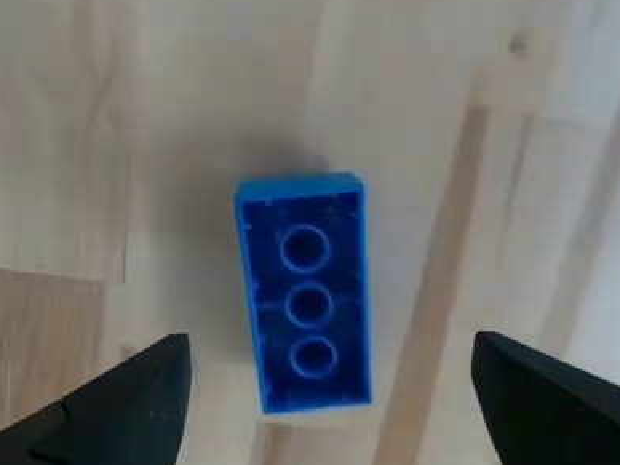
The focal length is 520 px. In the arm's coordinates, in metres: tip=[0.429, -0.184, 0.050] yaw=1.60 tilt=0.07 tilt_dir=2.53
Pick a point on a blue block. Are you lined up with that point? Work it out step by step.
Blue block: at (298, 213)
Spot straight below the gripper: (321, 298)
Error right in the picture ≈ -0.006 m
Error up in the picture ≈ 0.023 m
Picture right, in the arm's axes = (cos(yaw), sin(yaw)) = (cos(1.60), sin(1.60)) = (-0.029, 1.000)
Picture up, in the arm's axes = (-sin(yaw), cos(yaw)) = (-1.000, -0.029)
Move = error right × picture right + error up × picture up = -0.006 × (-0.029, 1.000) + 0.023 × (-1.000, -0.029) = (-0.023, -0.007) m
Goal = tip + move = (0.429, -0.184) + (-0.023, -0.007) = (0.406, -0.191) m
Length of the move = √((-0.023)² + (-0.007)²) = 0.024 m
Lined up (within 0.02 m)? 0.024 ≥ 0.02, so no
